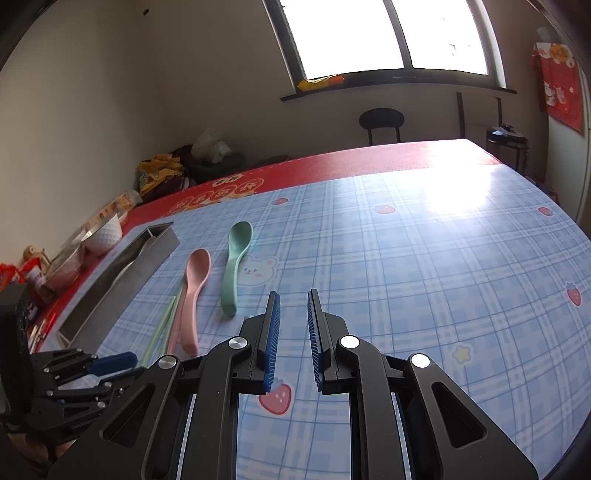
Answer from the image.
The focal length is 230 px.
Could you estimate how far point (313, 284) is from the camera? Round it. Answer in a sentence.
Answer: From where the picture was taken, point (313, 284) is about 21 cm away.
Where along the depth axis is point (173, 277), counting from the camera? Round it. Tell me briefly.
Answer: Judging by eye, point (173, 277) is 29 cm from the camera.
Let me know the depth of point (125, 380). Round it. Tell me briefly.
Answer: In camera coordinates, point (125, 380) has a depth of 9 cm.
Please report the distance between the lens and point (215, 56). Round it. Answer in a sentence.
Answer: The estimated depth of point (215, 56) from the camera is 95 cm.
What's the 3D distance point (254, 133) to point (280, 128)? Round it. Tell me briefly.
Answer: Straight-line distance, point (254, 133) to point (280, 128): 16 cm.
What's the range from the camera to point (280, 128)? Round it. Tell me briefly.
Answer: Point (280, 128) appears at a camera distance of 119 cm.
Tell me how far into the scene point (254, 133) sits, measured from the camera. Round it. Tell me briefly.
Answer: From the lens, point (254, 133) is about 122 cm away.
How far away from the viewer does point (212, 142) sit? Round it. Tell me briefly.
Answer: Looking through the camera, point (212, 142) is about 109 cm away.
